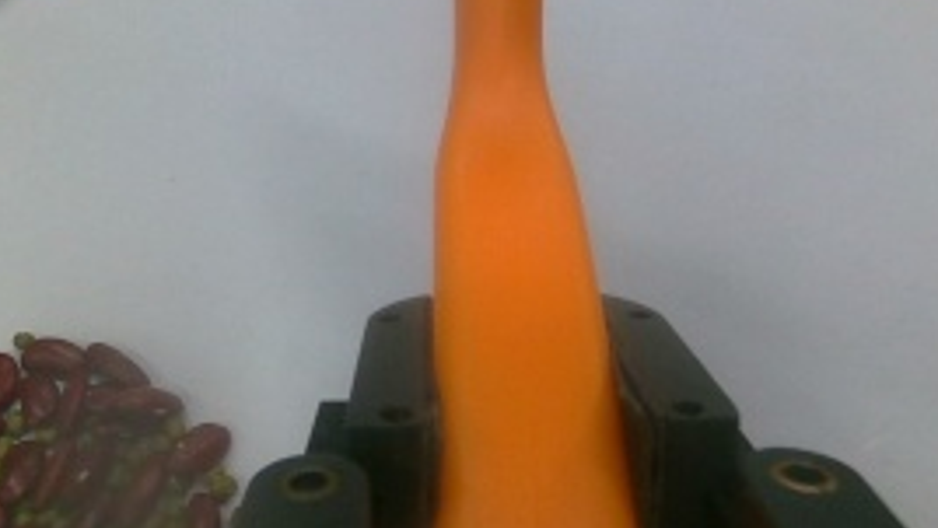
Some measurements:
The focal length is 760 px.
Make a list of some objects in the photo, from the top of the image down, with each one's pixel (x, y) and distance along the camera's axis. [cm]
- dark red bean: [57, 358], 17.2 cm
- dark red bean: [110, 361], 17.2 cm
- dark red bean: [75, 389], 16.7 cm
- dark red bean: [40, 396], 16.6 cm
- dark red bean: [155, 403], 16.5 cm
- dark red bean: [201, 449], 15.9 cm
- dark red bean: [61, 452], 15.8 cm

